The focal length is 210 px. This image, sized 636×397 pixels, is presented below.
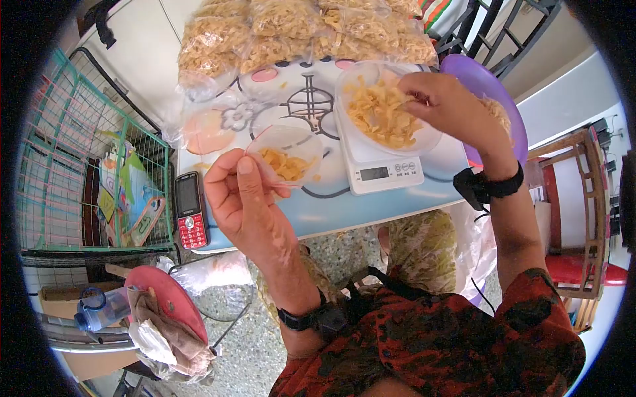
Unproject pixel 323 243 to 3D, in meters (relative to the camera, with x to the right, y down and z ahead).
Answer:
(-0.013, 0.182, 0.821)

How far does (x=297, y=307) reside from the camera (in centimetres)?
23.1

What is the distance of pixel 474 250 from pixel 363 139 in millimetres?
352

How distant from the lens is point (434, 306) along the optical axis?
250 mm

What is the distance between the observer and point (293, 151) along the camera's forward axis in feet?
0.916

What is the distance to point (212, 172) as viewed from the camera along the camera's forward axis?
16.9 cm

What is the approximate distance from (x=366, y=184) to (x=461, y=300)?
9.73 inches

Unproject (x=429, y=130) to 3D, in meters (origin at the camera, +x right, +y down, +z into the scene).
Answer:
(0.173, -0.115, 0.297)

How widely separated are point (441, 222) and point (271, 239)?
325mm

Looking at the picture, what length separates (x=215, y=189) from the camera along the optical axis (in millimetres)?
177

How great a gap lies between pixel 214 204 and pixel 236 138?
182mm

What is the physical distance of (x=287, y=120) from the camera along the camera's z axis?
0.332 metres

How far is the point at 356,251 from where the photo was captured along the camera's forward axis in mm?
831

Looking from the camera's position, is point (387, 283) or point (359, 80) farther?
point (387, 283)

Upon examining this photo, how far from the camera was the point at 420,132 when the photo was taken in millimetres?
294

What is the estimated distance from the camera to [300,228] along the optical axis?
0.314m

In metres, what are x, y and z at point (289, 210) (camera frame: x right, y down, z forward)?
(-0.057, 0.017, 0.310)

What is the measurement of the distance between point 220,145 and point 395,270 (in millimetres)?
435

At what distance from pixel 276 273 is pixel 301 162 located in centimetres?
14.0
